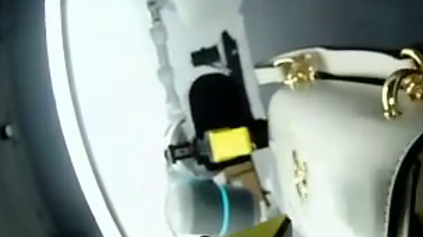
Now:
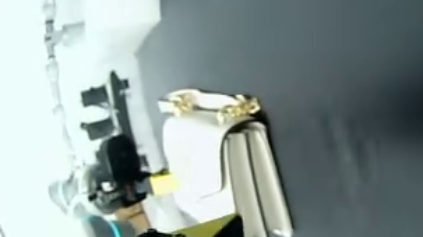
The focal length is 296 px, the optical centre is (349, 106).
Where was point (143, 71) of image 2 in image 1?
[248, 29]
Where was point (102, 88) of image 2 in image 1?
[214, 48]
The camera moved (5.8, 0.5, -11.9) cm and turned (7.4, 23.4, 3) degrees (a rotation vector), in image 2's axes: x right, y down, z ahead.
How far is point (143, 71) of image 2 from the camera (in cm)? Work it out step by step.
Match in image 1: (248, 29)
Lens distortion: too large to triangulate
Estimated depth ≈ 59.6 cm
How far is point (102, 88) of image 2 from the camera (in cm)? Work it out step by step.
Match in image 1: (214, 48)
Lens distortion: too large to triangulate
Estimated depth ≈ 151.0 cm
